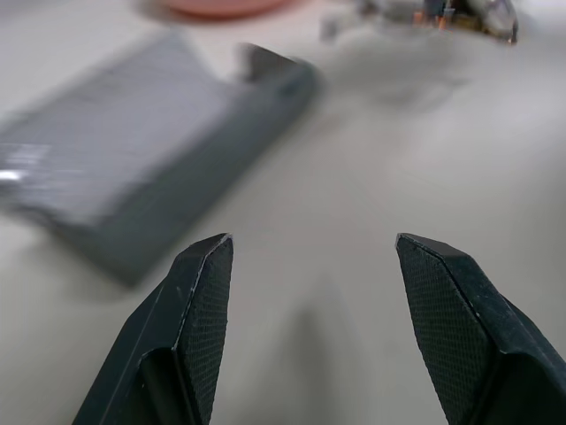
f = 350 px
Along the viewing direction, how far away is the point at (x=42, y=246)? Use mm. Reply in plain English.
Roughly 166 mm.
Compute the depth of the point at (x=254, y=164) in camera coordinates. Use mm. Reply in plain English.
It's 197 mm away.
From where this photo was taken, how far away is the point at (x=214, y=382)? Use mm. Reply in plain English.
75 mm.
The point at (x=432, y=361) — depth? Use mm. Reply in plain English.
Close to 79 mm.
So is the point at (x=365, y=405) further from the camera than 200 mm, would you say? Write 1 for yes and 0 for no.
0
